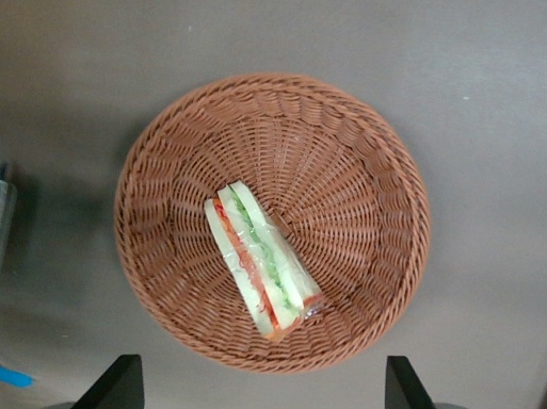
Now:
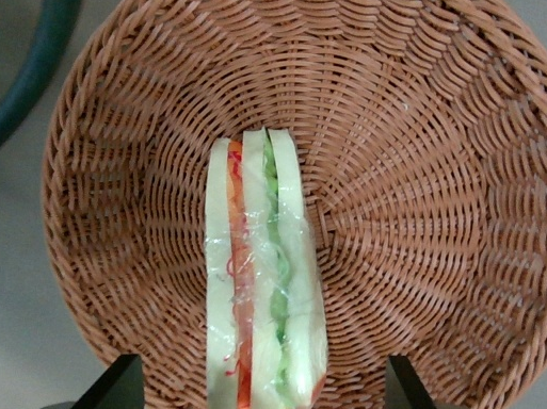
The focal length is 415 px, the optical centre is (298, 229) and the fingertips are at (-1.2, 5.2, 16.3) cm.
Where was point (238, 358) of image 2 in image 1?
[263, 303]
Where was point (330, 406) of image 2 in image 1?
[319, 327]
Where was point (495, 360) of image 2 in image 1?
[392, 289]
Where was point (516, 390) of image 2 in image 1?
[403, 303]
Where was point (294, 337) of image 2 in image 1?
[285, 282]
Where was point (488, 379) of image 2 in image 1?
[389, 300]
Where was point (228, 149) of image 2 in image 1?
[213, 205]
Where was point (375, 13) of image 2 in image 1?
[298, 108]
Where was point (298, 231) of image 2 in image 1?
[266, 231]
